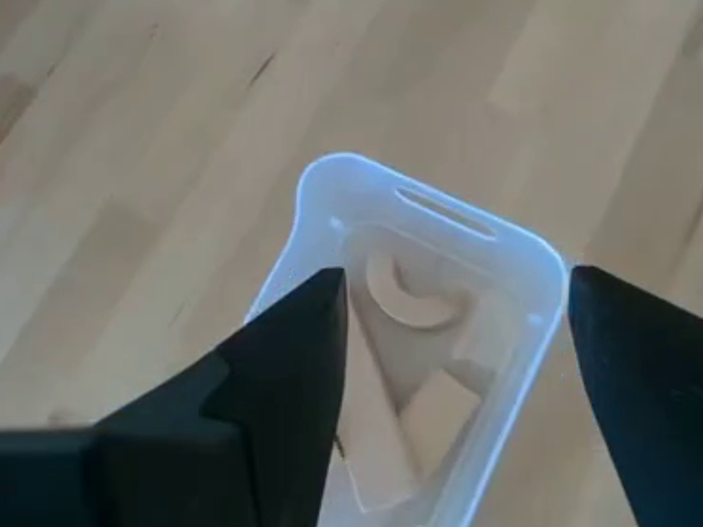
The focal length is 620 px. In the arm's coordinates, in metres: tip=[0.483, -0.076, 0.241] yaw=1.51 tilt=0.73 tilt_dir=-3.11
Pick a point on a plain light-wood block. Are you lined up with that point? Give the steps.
Plain light-wood block: at (441, 407)
Spot straight below the gripper: (466, 388)
Error right in the image ≈ -0.014 m
Error up in the image ≈ -0.009 m
Image right, in the arm's axes = (cos(yaw), sin(yaw)) = (cos(1.51), sin(1.51)) = (0.061, 0.998)
Image up, in the arm's axes = (-sin(yaw), cos(yaw)) = (-0.998, 0.061)
Move = error right · image right + error up · image up = -0.014 · (0.061, 0.998) + (-0.009) · (-0.998, 0.061) = (0.008, -0.015) m
Goal = tip + move = (0.483, -0.076) + (0.008, -0.015) = (0.491, -0.091) m
Length of the move = √(0.008² + (-0.015)²) = 0.017 m
Lined up (within 0.02 m)? 0.017 < 0.02, so yes
